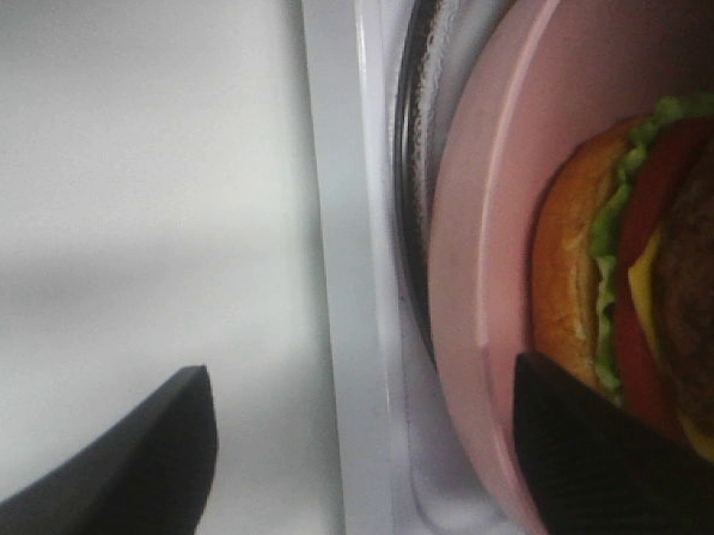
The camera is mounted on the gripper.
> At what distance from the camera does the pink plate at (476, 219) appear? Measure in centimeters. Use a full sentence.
The camera sees the pink plate at (476, 219) at a depth of 13.9 cm.
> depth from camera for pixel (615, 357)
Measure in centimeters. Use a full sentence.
The estimated depth of pixel (615, 357) from the camera is 17.4 cm.
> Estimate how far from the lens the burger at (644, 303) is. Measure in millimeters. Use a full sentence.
The range from the camera to the burger at (644, 303) is 164 mm.
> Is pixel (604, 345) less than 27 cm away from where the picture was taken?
Yes
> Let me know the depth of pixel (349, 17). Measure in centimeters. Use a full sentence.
The camera sees pixel (349, 17) at a depth of 16.2 cm.
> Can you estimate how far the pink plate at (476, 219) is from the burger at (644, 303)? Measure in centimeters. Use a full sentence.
The actual distance between the burger at (644, 303) and the pink plate at (476, 219) is close to 5.9 cm.
